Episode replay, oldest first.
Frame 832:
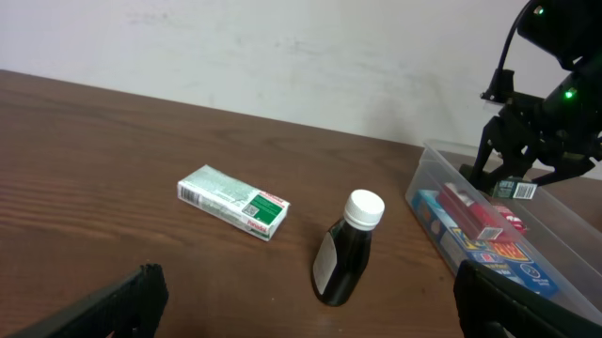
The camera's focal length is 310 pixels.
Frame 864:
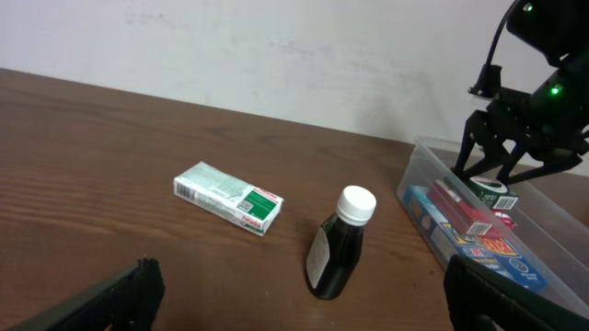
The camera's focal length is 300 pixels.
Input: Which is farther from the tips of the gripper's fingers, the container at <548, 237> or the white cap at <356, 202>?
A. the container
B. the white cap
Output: A. the container
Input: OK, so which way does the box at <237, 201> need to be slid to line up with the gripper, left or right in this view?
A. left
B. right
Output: B. right
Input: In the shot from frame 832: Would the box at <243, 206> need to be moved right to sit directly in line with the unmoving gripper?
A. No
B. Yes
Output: B. Yes
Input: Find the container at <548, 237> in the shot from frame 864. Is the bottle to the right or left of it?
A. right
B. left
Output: B. left
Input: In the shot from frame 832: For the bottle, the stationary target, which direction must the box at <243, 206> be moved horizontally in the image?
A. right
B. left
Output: A. right
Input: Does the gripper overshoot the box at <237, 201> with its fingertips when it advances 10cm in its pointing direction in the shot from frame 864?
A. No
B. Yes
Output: A. No
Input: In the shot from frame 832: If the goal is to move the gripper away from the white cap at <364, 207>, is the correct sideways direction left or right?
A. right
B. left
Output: B. left
